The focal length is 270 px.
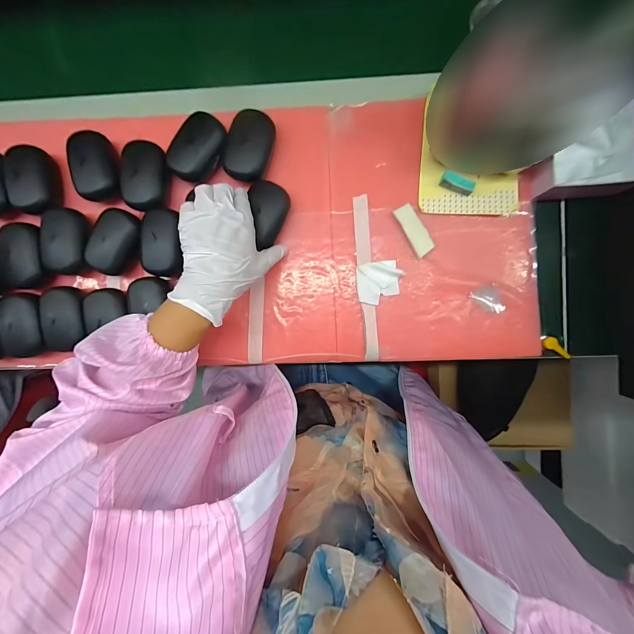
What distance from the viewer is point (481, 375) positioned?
51.4cm

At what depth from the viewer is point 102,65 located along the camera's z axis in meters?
0.827

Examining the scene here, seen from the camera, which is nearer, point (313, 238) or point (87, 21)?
point (313, 238)

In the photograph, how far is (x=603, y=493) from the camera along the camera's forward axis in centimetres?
71.3

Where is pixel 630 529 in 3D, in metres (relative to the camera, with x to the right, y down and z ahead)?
(0.782, 0.530, 0.669)

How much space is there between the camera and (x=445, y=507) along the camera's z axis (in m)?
0.209

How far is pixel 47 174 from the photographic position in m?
0.368

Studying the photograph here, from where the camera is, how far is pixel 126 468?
0.168 meters

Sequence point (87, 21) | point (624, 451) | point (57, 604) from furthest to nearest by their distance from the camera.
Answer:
point (87, 21)
point (624, 451)
point (57, 604)

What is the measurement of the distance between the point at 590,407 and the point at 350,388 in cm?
75.4

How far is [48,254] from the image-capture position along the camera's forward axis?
35.3 centimetres

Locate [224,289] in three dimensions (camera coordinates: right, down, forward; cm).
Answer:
(-9.6, -2.8, 27.7)

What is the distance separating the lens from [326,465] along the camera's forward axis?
0.208 m

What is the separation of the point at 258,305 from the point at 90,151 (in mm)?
288

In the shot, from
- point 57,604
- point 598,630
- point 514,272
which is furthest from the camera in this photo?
point 514,272

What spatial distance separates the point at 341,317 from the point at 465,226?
20.2 cm

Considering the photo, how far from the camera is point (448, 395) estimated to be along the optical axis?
0.561m

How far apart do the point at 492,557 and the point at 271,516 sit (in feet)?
0.498

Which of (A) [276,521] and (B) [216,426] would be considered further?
(B) [216,426]

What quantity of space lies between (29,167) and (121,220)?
0.156 m

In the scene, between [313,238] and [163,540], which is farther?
[313,238]

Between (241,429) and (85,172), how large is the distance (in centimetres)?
38.0

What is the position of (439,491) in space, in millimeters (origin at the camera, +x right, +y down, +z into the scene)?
(100, 143, 220)
